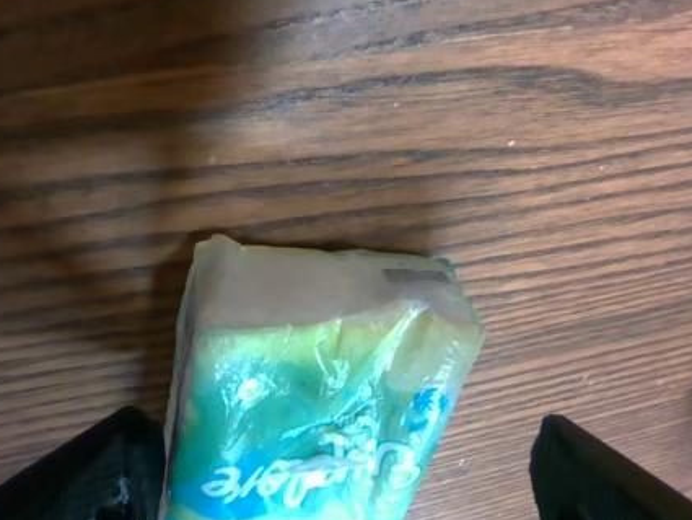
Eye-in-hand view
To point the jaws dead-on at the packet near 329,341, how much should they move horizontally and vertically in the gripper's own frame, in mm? Left 1 millimetre; up 23 millimetres.
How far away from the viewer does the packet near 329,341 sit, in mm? 84 millimetres.
